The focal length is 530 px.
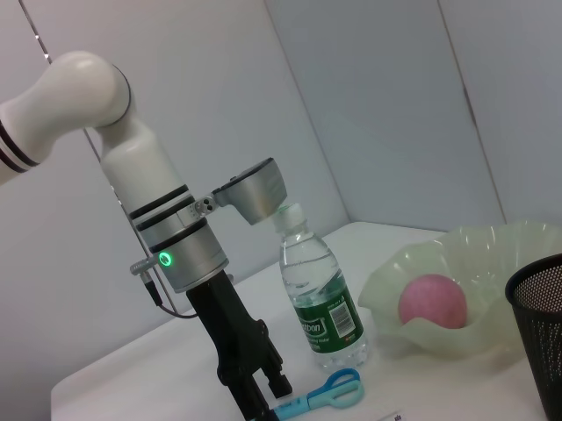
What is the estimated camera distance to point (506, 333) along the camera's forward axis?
481 mm

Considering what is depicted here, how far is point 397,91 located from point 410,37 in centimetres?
8.8

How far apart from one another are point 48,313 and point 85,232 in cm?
13.6

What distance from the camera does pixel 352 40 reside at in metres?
0.783

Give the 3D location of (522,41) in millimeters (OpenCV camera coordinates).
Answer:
(238, -172, 543)

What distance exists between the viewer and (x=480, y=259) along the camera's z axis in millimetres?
608

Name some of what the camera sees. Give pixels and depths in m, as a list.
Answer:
- scissors [320, 396]: 0.506 m
- bottle [316, 303]: 0.521 m

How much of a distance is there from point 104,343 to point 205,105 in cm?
43.0

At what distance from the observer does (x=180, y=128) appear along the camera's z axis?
0.906 m

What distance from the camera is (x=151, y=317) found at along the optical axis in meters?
0.899

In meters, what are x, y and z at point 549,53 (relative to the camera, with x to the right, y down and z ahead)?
(0.255, -0.155, 0.522)

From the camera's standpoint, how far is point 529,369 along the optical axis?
443 mm

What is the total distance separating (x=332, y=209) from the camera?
1.032 m

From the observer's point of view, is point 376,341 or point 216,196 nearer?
point 216,196

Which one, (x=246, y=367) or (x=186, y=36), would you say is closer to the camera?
(x=246, y=367)

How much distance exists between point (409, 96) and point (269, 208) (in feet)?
1.183

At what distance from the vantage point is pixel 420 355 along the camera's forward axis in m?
0.521

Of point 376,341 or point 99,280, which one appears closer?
point 376,341
